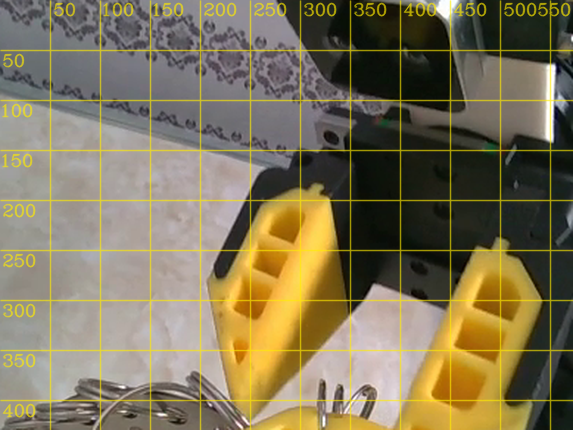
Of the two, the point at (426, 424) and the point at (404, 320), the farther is the point at (404, 320).
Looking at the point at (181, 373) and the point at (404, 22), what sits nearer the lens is the point at (404, 22).
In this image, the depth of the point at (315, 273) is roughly 16.4 cm.
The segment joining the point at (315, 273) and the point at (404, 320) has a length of 41.5 cm.
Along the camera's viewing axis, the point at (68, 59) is 70.9 cm out.
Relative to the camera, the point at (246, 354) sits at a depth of 15.3 cm.
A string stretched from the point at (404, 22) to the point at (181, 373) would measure 39.1 cm.
